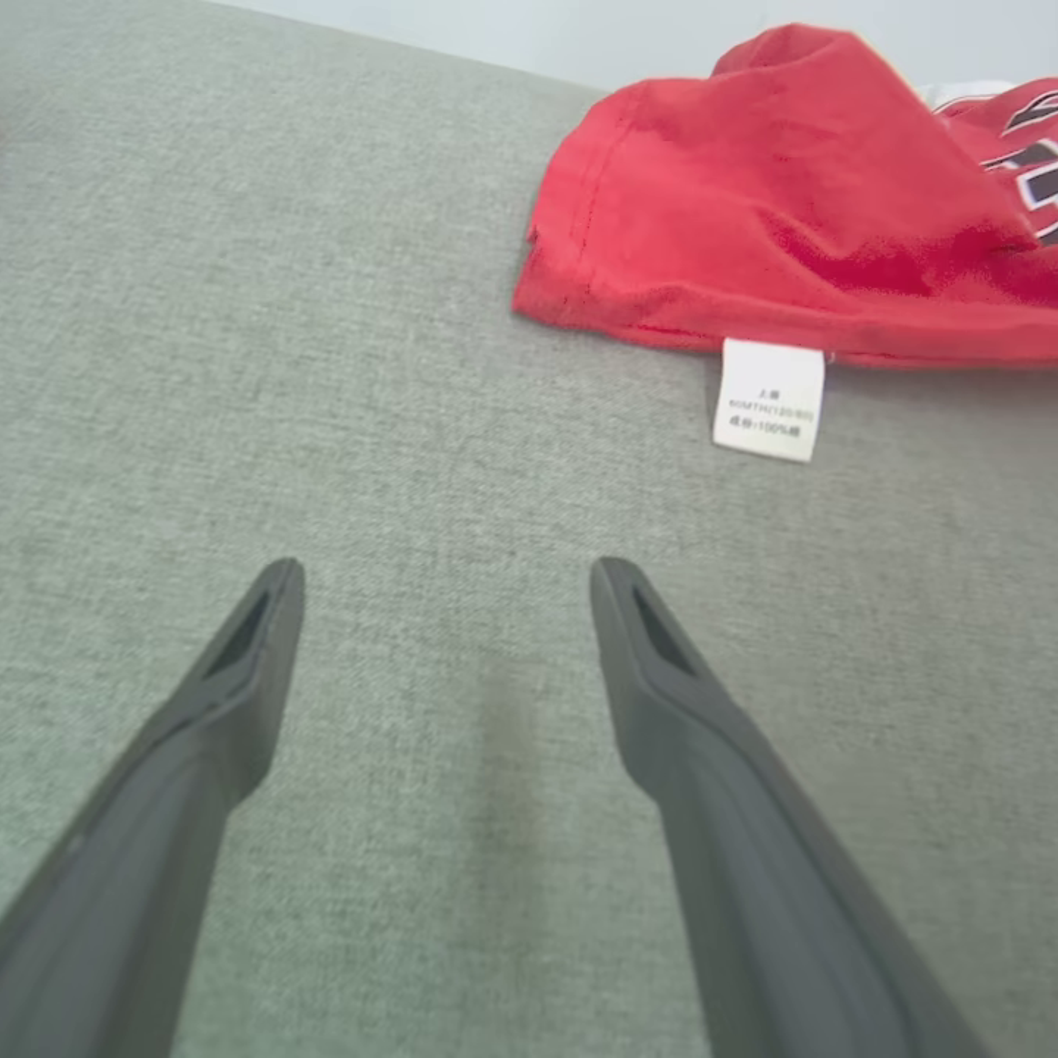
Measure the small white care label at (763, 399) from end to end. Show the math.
True size ~ 2.9 cm
Edges: (720, 393), (821, 407)
Size in pixels = sqrt((821 - 720)**2 + (407 - 393)**2) = 102 px
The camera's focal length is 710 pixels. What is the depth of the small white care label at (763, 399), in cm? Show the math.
Distance = focal length * true size / size in pixels = 710 * 2.9 / 102 = 20.2 cm
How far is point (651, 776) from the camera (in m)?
0.082
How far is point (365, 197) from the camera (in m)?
0.222
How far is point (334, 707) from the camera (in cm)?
13.6
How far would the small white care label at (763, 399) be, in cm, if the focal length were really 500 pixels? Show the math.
Distance = focal length * true size / size in pixels = 500 * 2.9 / 102 = 14.2 cm
